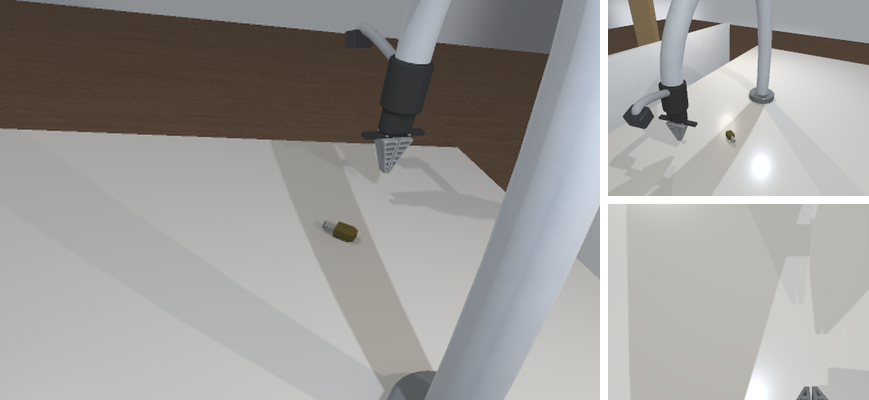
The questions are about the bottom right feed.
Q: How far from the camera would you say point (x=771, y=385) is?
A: around 20 cm
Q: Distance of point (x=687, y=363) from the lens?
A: around 20 cm
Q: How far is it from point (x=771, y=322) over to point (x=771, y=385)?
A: around 5 cm
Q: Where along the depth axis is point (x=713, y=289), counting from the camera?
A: around 18 cm
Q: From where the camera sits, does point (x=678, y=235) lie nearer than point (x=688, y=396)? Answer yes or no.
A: yes
